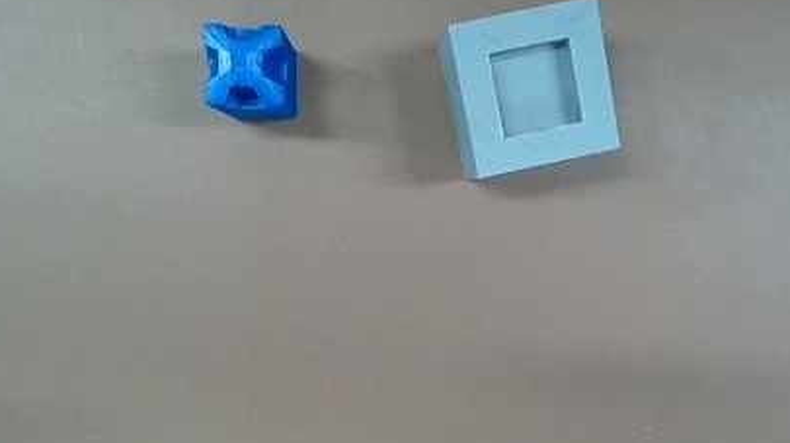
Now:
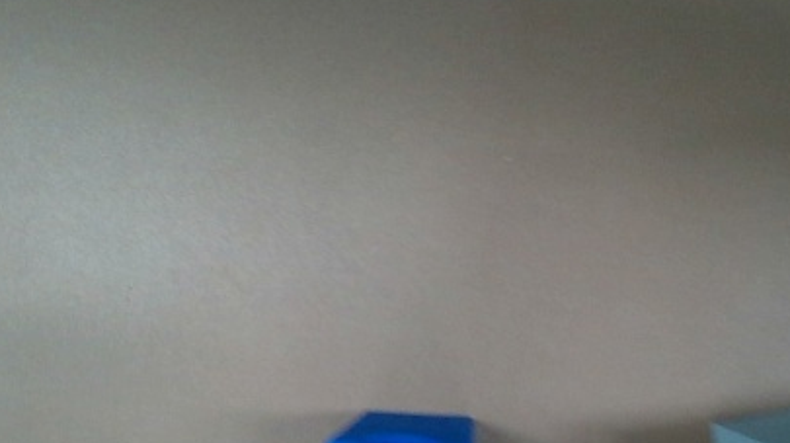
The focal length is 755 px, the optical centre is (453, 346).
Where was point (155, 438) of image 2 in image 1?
[96, 67]
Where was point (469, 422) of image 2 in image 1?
[289, 36]
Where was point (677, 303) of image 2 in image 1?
out of view
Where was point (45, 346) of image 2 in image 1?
[16, 7]
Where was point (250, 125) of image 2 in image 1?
out of view
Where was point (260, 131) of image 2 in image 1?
out of view
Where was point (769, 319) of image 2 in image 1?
out of view
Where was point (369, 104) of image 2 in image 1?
out of view
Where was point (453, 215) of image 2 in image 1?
out of view
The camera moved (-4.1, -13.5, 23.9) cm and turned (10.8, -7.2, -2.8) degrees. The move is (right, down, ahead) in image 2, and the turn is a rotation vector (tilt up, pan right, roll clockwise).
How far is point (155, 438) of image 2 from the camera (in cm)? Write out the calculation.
Same point in image 1: (96, 67)
Lens distortion: small
Corrected for the turn = (96, 67) rotated by (-10.8, 7.2, 2.8) degrees = (230, 216)
Shift in y = 216 - 438 = -222 px
Pixels from centre = 216 - 346 = -130 px
Depth = (focal length × move down - pixels from centre × move ahead) / shift = (755 × (-13.5) - (-130) × 23.9) / (-222) = (-10192.5 - (-3107)) / (-222) = -7085.5 / (-222) = 31.9 cm
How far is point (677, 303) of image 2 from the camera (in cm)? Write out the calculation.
Same point in image 1: out of view, so can't triangulate
Depth by eye ≈ 30.5 cm
